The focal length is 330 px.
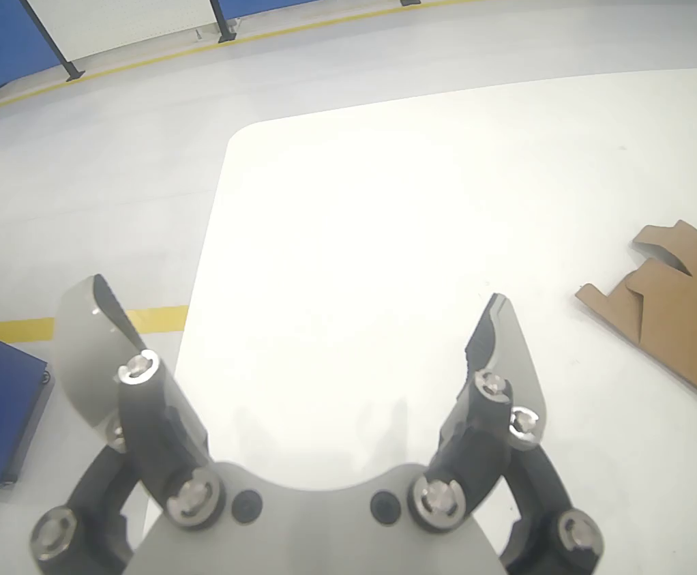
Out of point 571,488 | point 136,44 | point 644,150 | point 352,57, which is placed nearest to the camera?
point 571,488

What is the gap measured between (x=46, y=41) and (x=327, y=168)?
13.829 feet

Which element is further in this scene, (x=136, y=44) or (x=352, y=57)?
(x=136, y=44)

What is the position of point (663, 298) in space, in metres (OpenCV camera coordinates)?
(0.273, 0.010, 0.289)

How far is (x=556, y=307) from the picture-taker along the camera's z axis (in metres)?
0.302

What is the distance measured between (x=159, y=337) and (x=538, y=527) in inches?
52.29

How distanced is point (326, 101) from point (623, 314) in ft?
6.505

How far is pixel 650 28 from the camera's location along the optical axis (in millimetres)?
1951

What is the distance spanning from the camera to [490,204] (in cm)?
37.7

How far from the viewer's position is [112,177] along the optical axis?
1.765 metres

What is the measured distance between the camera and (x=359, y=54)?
2166 millimetres

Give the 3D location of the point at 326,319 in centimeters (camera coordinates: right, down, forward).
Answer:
(-2.1, 3.1, 31.6)

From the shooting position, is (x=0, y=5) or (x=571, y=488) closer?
(x=571, y=488)

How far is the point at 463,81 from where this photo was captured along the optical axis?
1819 millimetres

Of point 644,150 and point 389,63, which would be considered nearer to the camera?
point 644,150

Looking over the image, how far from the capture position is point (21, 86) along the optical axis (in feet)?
9.774

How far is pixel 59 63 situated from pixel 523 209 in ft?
14.844

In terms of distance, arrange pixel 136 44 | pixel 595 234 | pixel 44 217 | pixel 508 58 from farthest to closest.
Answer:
1. pixel 136 44
2. pixel 508 58
3. pixel 44 217
4. pixel 595 234

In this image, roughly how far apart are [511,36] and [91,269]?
278.1cm

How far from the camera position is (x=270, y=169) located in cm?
45.4

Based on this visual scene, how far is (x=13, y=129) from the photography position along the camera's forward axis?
94.17 inches

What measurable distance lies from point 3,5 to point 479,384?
4.568 meters

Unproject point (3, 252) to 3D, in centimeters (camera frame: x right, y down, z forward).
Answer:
(-187.5, -19.0, 153.9)
